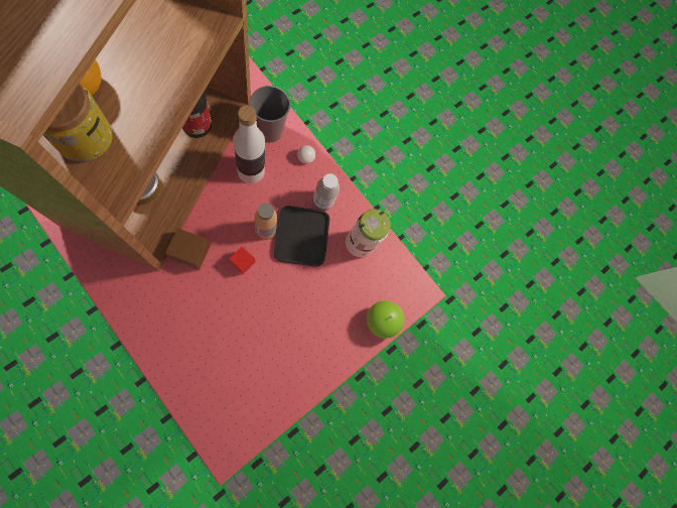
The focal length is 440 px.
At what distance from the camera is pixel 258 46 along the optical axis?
6.906 feet

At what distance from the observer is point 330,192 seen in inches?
34.73

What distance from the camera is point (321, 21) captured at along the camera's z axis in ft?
7.212

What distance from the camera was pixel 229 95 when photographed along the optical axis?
0.977 meters

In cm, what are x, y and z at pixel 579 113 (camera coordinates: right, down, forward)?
(121.8, -71.3, 230.8)

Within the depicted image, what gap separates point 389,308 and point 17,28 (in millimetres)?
697

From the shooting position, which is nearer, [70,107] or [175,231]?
[70,107]

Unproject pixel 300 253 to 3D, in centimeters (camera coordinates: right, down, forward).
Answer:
(-8.2, -0.1, 93.3)

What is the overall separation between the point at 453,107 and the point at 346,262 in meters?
1.551

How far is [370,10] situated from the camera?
7.419 feet

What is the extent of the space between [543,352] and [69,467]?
1945mm

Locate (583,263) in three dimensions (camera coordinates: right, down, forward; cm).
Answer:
(112.6, 4.4, 209.9)

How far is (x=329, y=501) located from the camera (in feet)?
5.484

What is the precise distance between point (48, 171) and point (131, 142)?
0.250 meters

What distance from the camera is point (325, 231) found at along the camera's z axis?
37.56 inches

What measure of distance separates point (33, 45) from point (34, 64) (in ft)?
0.065

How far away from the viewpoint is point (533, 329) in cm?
197.9

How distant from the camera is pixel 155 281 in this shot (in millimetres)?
871

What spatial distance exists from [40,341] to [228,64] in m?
1.400
